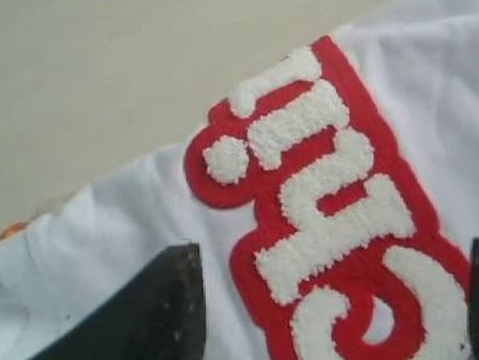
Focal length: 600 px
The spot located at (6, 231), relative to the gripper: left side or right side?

left

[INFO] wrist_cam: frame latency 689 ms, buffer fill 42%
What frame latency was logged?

689 ms

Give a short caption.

Fuzzy white letters on red backing

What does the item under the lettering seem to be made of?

It seems to be made of soft white fabric.

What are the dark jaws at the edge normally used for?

They are normally used for gripping and picking things up.

